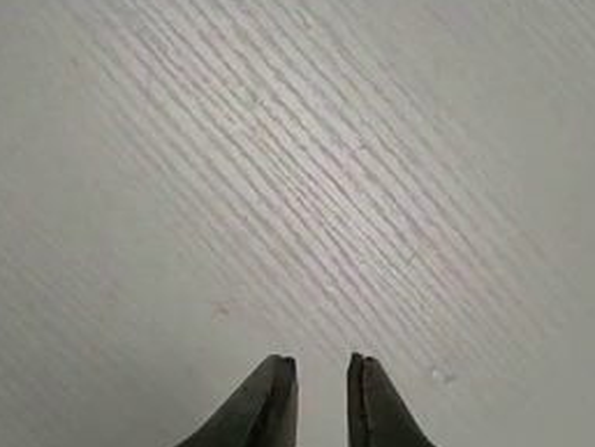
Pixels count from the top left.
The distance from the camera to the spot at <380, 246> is 0.288 m.
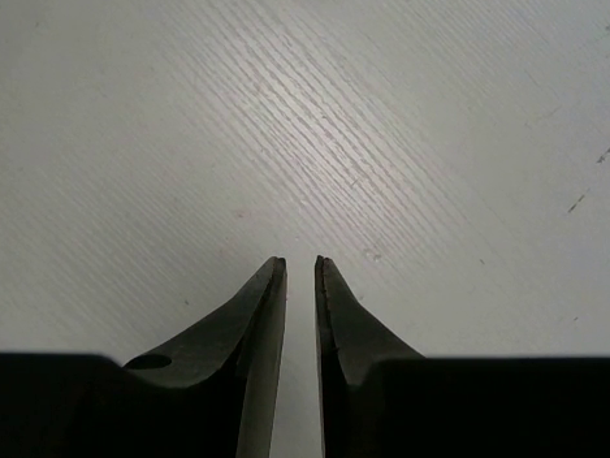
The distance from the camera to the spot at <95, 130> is 0.263 m.
